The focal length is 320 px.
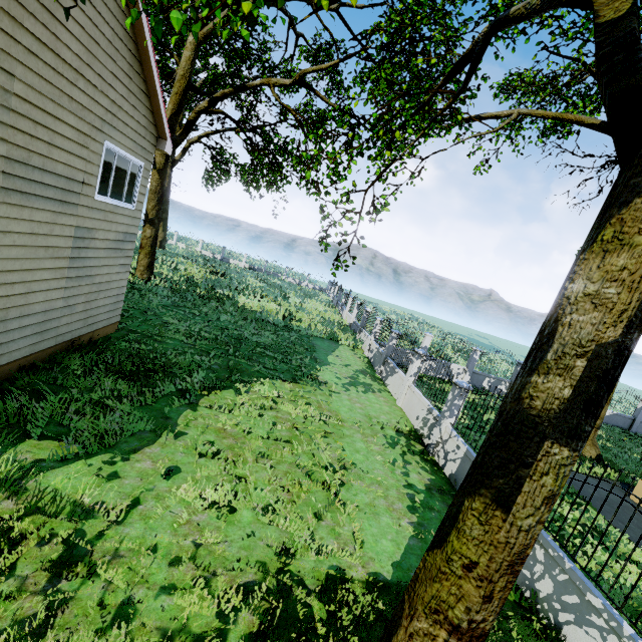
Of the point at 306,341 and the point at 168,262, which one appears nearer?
the point at 306,341

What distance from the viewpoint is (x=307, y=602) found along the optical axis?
170 inches

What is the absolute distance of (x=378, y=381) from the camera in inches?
589

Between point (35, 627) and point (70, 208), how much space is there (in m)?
7.38

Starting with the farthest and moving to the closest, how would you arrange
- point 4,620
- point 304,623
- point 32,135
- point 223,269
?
point 223,269 > point 32,135 > point 304,623 > point 4,620

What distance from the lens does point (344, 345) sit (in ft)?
64.2

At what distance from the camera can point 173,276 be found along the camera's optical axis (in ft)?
70.2

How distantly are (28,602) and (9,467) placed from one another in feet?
6.52

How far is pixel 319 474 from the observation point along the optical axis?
696cm

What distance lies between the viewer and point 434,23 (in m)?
10.7

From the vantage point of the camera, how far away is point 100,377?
25.8 feet

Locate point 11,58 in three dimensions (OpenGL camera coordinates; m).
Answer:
(-4.84, 4.10, -5.02)

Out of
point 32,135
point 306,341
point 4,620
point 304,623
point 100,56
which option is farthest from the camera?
point 306,341

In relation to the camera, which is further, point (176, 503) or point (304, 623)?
point (176, 503)

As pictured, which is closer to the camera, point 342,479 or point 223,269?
point 342,479

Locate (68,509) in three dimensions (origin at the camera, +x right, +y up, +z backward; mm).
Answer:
(-3552, -2648, -4520)

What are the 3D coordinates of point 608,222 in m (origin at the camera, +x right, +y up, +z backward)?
(2.24, 0.77, -2.50)

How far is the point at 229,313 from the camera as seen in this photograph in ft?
58.2

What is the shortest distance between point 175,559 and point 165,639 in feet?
3.03

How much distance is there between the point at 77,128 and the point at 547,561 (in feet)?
40.1

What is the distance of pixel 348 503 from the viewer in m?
6.37

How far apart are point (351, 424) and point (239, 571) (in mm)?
5720

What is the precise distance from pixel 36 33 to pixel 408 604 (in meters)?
9.55
